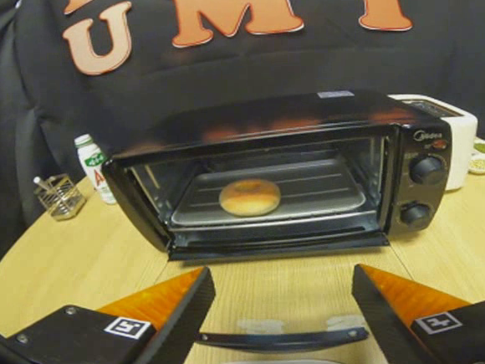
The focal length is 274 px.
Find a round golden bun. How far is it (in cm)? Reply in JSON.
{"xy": [249, 197], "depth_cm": 33.5}
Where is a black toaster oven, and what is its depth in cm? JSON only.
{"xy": [408, 142], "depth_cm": 23.6}
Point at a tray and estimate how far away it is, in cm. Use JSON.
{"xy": [324, 187], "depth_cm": 36.5}
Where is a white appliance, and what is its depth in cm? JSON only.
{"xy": [460, 131], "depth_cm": 35.2}
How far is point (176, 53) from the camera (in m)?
0.743
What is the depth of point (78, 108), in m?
0.850
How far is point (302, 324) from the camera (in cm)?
24.3
